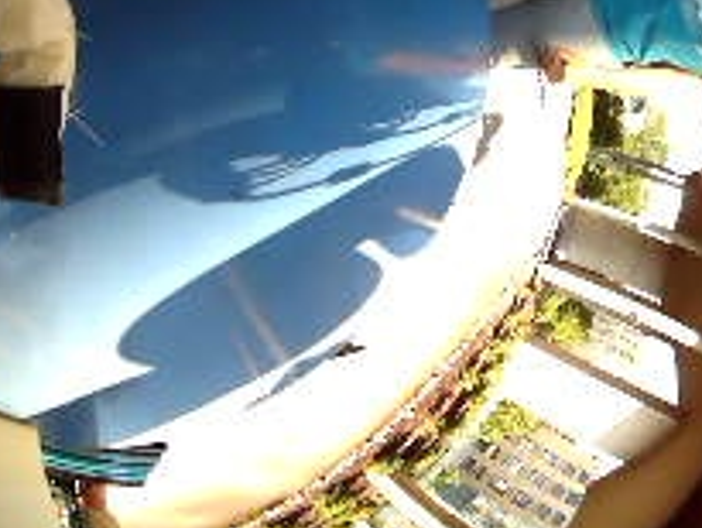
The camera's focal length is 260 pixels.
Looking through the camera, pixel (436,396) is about 4.293 meters away.
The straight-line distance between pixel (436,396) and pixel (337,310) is 4.809 meters.
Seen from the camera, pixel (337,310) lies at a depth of 0.317 meters.
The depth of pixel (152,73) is 0.094 meters.
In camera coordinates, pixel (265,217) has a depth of 0.196 meters.
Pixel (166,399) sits 0.212 meters from the camera.
